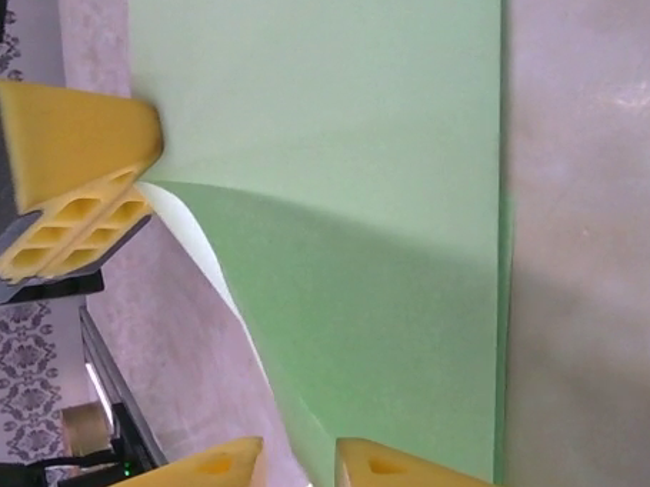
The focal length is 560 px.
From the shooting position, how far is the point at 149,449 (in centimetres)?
41.9

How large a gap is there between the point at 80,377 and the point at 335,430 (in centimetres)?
65.1

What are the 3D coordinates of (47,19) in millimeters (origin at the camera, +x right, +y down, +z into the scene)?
(-294, -238, 581)

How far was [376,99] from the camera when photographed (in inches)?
5.28

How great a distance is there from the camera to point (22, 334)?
0.651m

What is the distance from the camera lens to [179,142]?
6.24 inches

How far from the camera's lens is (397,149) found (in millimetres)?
130

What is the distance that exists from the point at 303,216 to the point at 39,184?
68mm

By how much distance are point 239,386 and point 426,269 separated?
0.144m

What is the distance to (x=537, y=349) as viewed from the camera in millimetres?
106

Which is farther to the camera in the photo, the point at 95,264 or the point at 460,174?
the point at 95,264

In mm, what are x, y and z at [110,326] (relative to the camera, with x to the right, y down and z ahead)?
(-202, 78, 518)

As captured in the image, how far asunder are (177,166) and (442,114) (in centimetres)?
7.7

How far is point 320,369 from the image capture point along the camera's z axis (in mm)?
149

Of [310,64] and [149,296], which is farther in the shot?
[149,296]

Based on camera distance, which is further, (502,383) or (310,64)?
(310,64)

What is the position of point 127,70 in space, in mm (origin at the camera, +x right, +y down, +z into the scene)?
(-121, -106, 339)

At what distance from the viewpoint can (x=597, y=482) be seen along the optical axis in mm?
99

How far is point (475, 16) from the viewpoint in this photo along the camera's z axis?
0.109 meters

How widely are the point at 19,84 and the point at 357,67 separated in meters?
0.084

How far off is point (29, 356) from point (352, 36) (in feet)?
2.183

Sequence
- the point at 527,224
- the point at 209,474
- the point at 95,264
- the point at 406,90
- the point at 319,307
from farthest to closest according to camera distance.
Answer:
1. the point at 95,264
2. the point at 319,307
3. the point at 406,90
4. the point at 527,224
5. the point at 209,474

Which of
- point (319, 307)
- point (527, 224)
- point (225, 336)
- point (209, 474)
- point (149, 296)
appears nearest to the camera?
point (209, 474)
